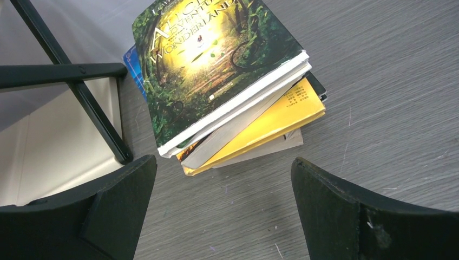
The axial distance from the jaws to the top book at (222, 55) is 112 mm.
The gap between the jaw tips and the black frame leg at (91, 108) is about 299 mm.
